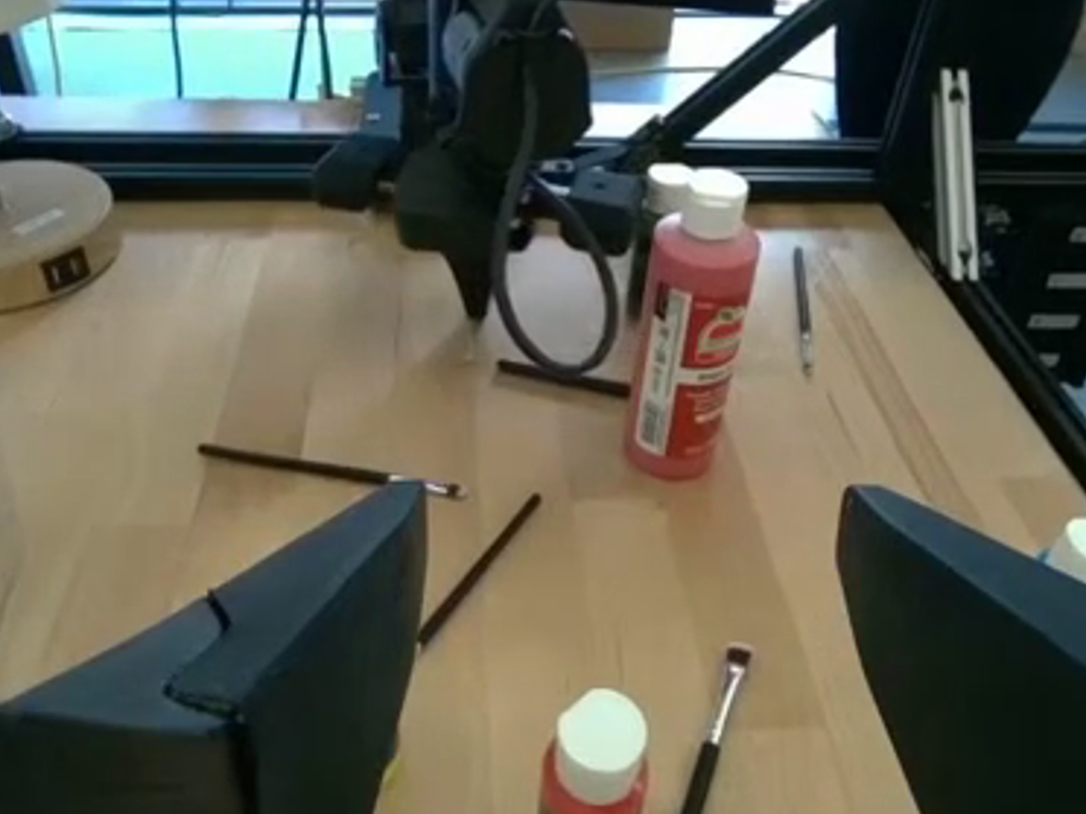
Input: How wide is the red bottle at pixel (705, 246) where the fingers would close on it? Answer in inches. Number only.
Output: 1.8
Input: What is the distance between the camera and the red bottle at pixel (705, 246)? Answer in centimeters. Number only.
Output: 42.1
